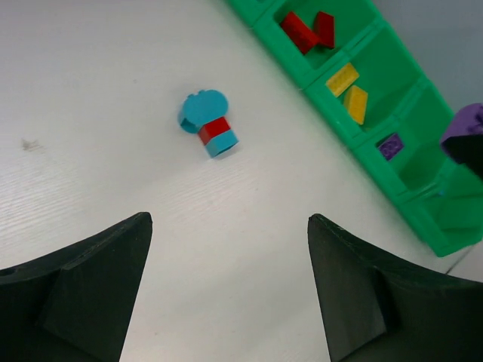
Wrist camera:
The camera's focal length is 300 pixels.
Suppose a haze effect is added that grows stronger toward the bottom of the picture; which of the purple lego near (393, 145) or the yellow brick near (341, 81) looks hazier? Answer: the purple lego
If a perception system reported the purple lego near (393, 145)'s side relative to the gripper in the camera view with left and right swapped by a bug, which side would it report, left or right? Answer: left
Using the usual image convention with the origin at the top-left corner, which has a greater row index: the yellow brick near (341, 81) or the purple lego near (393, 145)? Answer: the purple lego
